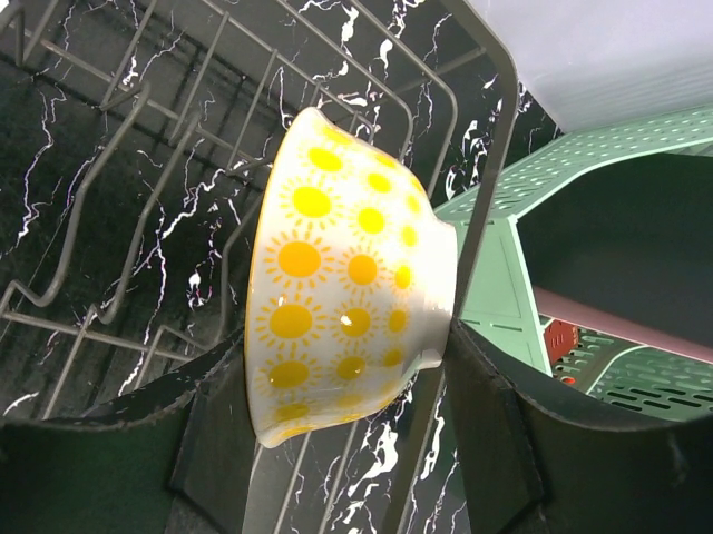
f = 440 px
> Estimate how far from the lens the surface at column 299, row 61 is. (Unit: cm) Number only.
27.3
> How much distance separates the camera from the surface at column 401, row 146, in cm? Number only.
32.7
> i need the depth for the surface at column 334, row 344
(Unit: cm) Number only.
11.2
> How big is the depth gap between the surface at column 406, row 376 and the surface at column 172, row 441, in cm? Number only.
5.9
